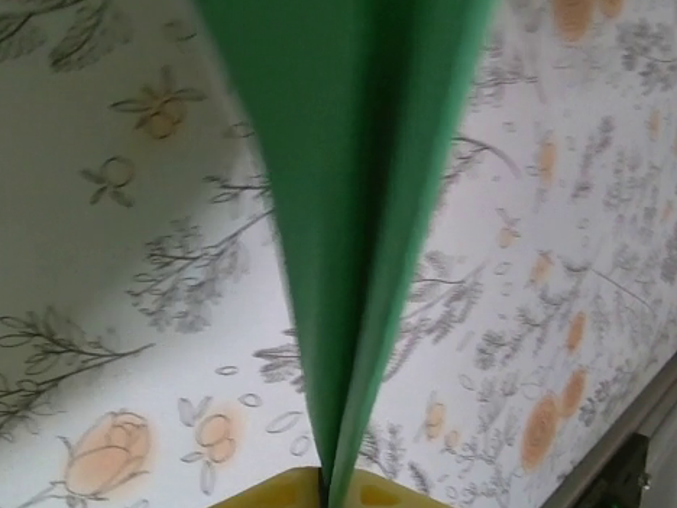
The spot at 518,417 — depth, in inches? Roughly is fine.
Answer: 10 in
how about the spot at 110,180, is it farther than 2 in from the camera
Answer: Yes
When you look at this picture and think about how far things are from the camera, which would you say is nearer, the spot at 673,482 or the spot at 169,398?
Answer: The spot at 169,398
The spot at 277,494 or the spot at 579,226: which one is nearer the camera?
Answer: The spot at 277,494
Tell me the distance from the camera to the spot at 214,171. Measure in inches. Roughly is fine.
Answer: 5 in
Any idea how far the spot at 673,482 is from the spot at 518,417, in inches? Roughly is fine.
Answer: 16 in
